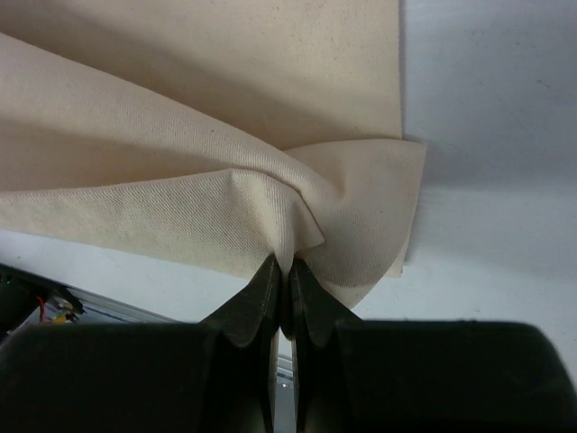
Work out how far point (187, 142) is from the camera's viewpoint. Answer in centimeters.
Point (187, 142) sits about 15.7 centimeters away.

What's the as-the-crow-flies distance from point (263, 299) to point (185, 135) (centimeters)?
Looks like 9.2 centimeters.

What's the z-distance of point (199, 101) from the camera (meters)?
Close to 0.161 meters.

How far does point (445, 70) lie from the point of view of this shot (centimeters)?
Looks like 11.3 centimeters.

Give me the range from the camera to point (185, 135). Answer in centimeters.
Estimated at 15.6 centimeters.

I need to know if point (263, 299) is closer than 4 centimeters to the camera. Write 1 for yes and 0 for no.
0

